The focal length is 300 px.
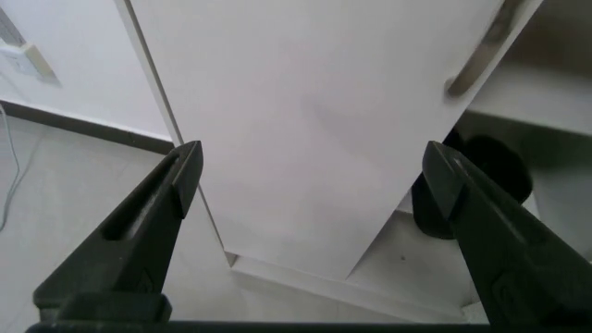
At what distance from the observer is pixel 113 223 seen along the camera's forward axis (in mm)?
80

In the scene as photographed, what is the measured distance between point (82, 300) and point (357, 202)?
1.213ft

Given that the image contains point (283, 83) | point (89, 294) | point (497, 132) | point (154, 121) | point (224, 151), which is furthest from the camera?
point (154, 121)

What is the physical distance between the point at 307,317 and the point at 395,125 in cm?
62.3

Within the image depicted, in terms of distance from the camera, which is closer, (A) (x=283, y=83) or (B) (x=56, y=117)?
(A) (x=283, y=83)

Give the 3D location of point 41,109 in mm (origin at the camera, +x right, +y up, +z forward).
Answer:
(-797, 176, 944)

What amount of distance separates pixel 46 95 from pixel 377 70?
103.5 centimetres

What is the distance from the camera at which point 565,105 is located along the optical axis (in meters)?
0.347

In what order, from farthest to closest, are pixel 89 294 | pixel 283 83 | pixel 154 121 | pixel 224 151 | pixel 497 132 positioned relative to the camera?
pixel 154 121, pixel 497 132, pixel 224 151, pixel 283 83, pixel 89 294

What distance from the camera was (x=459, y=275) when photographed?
26.91 inches

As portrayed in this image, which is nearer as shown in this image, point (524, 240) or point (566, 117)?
point (524, 240)

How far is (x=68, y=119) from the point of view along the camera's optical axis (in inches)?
37.05

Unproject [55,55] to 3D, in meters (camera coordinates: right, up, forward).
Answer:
(-0.597, 0.277, 0.749)

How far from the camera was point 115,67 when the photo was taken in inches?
28.83

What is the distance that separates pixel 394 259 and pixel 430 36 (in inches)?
23.49

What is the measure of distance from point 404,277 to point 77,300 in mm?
730

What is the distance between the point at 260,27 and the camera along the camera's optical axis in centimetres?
23.5

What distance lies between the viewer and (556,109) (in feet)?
1.126

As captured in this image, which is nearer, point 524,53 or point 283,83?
point 283,83

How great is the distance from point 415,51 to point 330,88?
0.245ft

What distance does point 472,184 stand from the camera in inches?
3.74

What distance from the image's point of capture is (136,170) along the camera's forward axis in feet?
3.061

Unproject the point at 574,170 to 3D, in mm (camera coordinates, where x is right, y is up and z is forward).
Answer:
(420, -8, 441)
